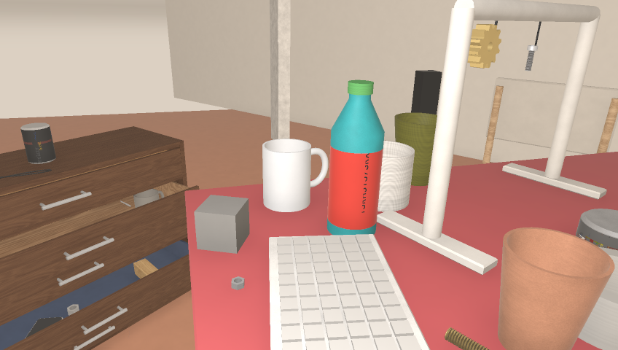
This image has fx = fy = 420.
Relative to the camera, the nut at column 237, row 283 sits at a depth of 431 millimetres.
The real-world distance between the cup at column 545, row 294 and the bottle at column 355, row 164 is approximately 241 millimetres.
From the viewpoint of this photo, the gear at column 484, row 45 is 477 millimetres away.
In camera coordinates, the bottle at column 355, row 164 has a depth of 495 millimetres.
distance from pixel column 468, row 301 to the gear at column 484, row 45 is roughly 282 millimetres
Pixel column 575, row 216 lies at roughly 612 millimetres from the camera.
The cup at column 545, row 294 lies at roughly 315 millimetres from the camera.
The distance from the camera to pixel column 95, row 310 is 1260 millimetres.
